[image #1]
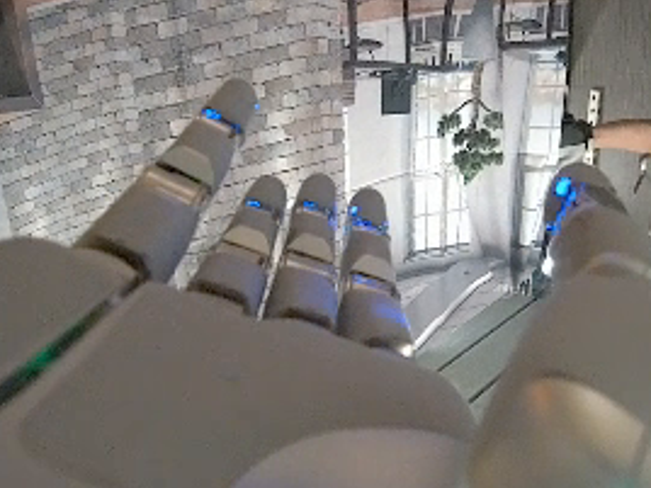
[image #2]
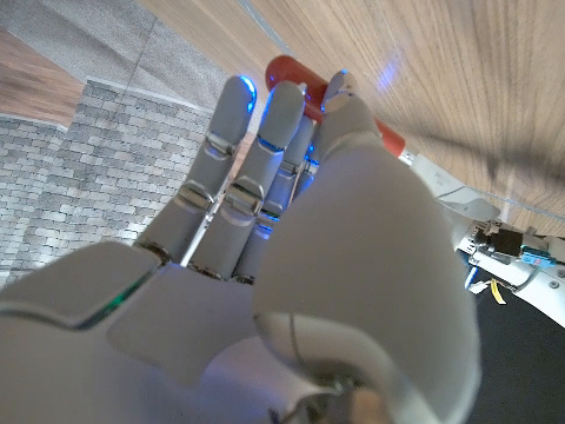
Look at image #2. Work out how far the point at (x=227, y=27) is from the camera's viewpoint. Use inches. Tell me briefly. 14.2 in from the camera.
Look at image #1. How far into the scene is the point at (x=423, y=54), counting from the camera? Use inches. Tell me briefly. About 32.2 in.
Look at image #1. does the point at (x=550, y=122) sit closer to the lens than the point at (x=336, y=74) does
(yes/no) no
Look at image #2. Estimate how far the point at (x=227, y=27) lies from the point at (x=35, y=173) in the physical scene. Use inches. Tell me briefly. Close to 15.4 in.
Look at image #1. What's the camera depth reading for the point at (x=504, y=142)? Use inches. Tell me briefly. Somewhere near 39.2 in.
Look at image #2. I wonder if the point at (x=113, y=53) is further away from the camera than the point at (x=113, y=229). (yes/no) no
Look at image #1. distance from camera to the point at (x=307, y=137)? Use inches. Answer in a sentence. The point at (x=307, y=137) sits about 28.7 in away.
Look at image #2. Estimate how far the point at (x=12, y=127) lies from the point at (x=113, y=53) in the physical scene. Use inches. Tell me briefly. About 7.2 in, straight-line.
